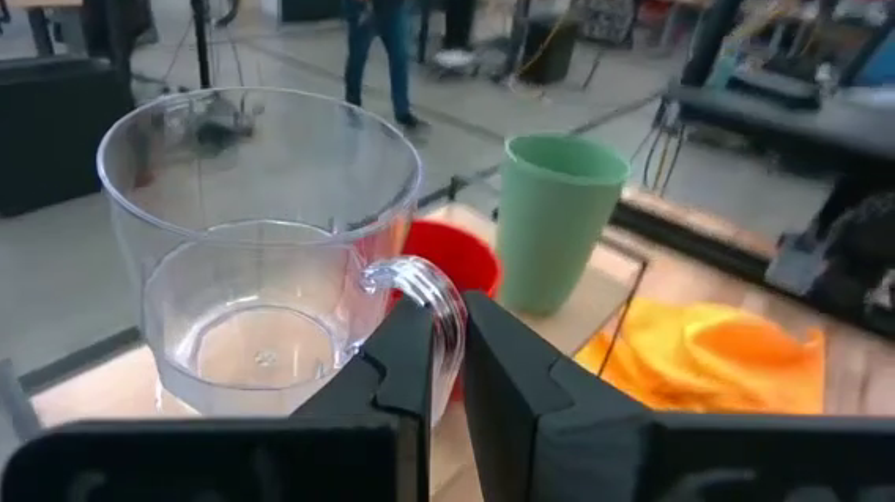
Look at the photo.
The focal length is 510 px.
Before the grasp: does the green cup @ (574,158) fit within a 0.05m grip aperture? No.
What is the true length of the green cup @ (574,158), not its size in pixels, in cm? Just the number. 13.9
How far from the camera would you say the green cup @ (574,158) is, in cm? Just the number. 38.3
